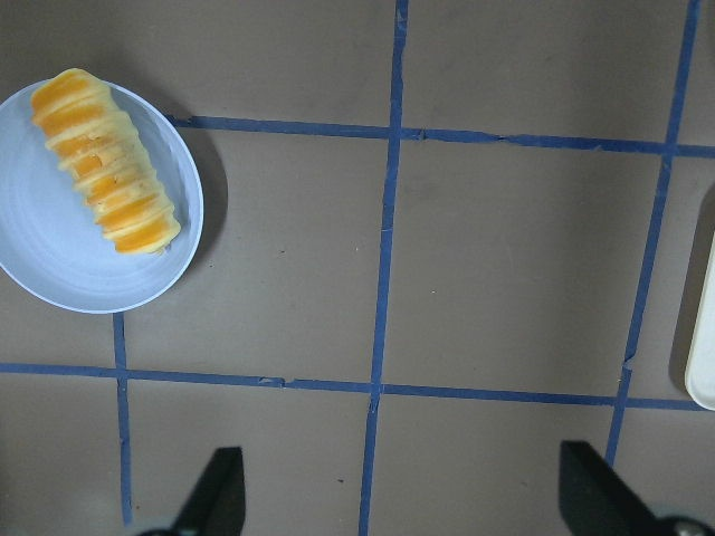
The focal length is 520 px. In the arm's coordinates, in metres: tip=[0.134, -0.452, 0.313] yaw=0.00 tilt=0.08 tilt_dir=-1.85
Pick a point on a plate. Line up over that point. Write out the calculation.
Plate: at (56, 261)
Going straight down, the gripper lands at: (381, 271)
Error right in the image ≈ -0.295 m
Error up in the image ≈ 0.014 m
Image right, in the arm's axes = (cos(yaw), sin(yaw)) = (cos(0.00), sin(0.00)) = (1.000, 0.000)
Image up, in the arm's axes = (-sin(yaw), cos(yaw)) = (0.000, 1.000)
Move = error right * image right + error up * image up = -0.295 * (1.000, 0.000) + 0.014 * (0.000, 1.000) = (-0.295, 0.014) m
Target = tip + move = (0.134, -0.452) + (-0.295, 0.014) = (-0.161, -0.438) m
Length of the move = sqrt((-0.295)^2 + 0.014^2) = 0.295 m
Lined up already (within 0.02 m)? 0.295 >= 0.02, so no
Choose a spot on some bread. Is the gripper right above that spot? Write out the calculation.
Bread: at (106, 161)
Going straight down, the gripper lands at: (381, 271)
Error right in the image ≈ -0.214 m
Error up in the image ≈ 0.101 m
Image right, in the arm's axes = (cos(yaw), sin(yaw)) = (cos(0.00), sin(0.00)) = (1.000, 0.000)
Image up, in the arm's axes = (-sin(yaw), cos(yaw)) = (0.000, 1.000)
Move = error right * image right + error up * image up = -0.214 * (1.000, 0.000) + 0.101 * (0.000, 1.000) = (-0.214, 0.101) m
Target = tip + move = (0.134, -0.452) + (-0.214, 0.101) = (-0.080, -0.351) m
Length of the move = sqrt((-0.214)^2 + 0.101^2) = 0.237 m
Lined up (within 0.02 m)? 0.237 >= 0.02, so no
